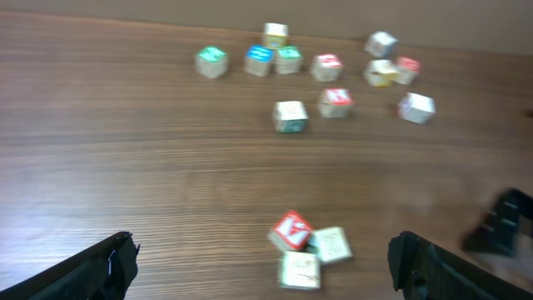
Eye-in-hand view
Can I get the width of the red-faced cube located at 289,234?
[a] 1.6 cm [b] 6.1 cm [c] 3.9 cm [d] 2.5 cm
-> [c]
What's the depth of the red-faced cube located at 289,234 in this frame?
[a] 43.9 cm [b] 26.5 cm
-> [b]
Give your best guess for how wide the cream cube located at 381,42 is.
[a] 19.6 cm [b] 9.8 cm [c] 4.8 cm
-> [c]
Between the red-faced cube located at 289,234 and the cream cube located at 381,42, what's the distance?
[a] 73.1 cm [b] 38.4 cm [c] 139.1 cm
-> [b]
